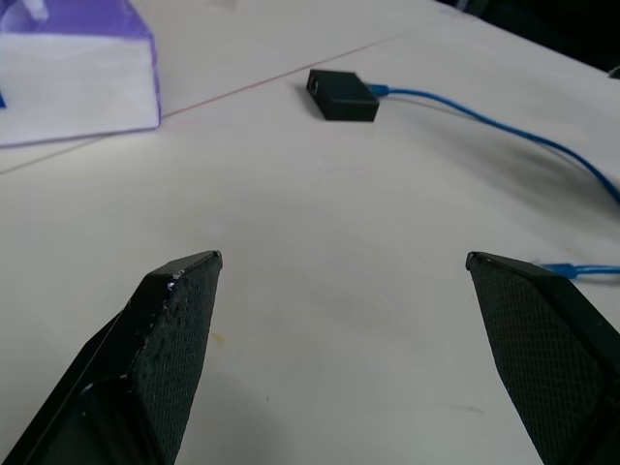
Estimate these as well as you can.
How far away from the viewer does the spot at pixel (331, 134) sit?
The depth at the spot at pixel (331, 134) is 11.8 inches.
Depth check: is the box at (342, 94) in front of the spot at pixel (101, 344) from the camera's point of view? Write 1 for yes and 0 for no.
0
The spot at pixel (486, 130) vs the spot at pixel (201, 115), which is nearer the lens?
Of the spot at pixel (486, 130) and the spot at pixel (201, 115), the lower depth value goes to the spot at pixel (201, 115).
Looking at this photo, what's the depth of the spot at pixel (548, 389)?
The spot at pixel (548, 389) appears at a camera distance of 2.7 inches.
i need the depth for the spot at pixel (315, 125)
The depth of the spot at pixel (315, 125) is 11.9 inches.
Please verify whether the lens is less than 7 inches from the spot at pixel (406, 96). Write 1 for yes and 0 for no.
0
